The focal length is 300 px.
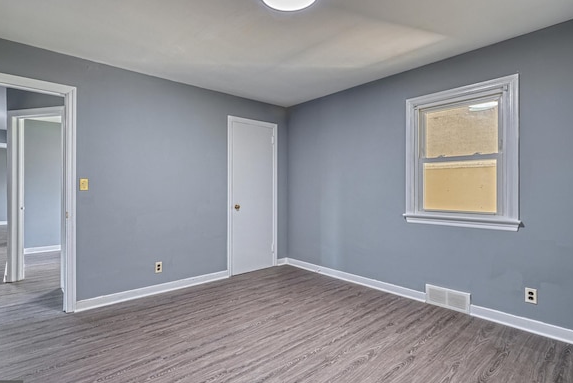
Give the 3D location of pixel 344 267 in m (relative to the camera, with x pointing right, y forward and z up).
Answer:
(0.77, 4.08, -1.02)

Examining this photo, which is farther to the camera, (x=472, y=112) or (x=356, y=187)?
(x=356, y=187)

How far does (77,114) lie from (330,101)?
3.06 m

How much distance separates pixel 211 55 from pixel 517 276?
11.3 feet

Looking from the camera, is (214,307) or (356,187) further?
(356,187)

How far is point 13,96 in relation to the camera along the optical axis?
3732mm

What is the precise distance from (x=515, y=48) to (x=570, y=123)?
0.79 m

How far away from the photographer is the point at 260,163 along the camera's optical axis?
4566 millimetres

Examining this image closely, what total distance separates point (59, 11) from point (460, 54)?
11.4 feet

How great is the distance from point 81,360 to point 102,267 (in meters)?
1.17

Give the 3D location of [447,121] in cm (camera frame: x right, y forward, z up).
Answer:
(166, 319, 73)

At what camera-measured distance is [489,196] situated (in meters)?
2.91

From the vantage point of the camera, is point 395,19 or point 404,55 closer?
point 395,19

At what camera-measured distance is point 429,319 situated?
2894mm

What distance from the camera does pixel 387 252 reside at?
142 inches

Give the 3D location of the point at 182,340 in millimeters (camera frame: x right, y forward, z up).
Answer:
(-855, 2428, -1218)

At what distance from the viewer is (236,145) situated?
14.0 ft

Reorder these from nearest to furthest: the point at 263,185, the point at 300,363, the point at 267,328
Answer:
the point at 300,363
the point at 267,328
the point at 263,185

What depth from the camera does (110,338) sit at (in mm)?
2420

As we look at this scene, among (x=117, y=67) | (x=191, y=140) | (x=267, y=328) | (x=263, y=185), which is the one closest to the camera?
(x=267, y=328)

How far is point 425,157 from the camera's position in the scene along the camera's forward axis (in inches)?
131

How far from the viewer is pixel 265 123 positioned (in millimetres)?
4588

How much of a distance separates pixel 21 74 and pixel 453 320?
456 centimetres
